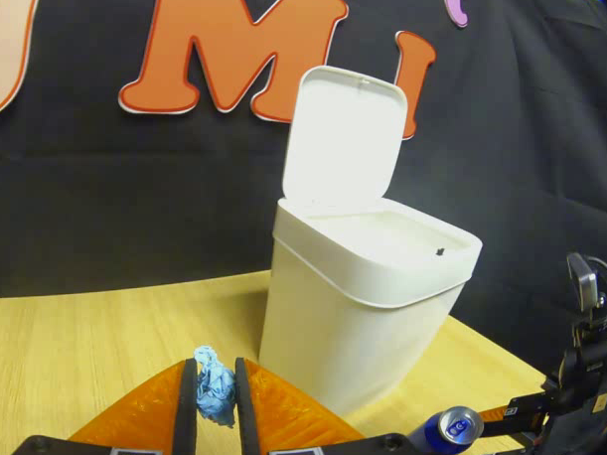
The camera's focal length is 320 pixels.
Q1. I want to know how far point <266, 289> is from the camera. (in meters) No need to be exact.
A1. Point <266, 289> sits about 0.67 meters away.

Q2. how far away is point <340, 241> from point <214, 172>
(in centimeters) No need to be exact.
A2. Just about 33 centimeters.

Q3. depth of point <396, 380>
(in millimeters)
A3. 418 millimeters from the camera.

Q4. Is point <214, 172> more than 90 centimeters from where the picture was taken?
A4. nope

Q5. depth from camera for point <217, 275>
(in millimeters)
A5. About 650 millimeters from the camera.

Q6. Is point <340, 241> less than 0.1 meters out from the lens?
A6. nope

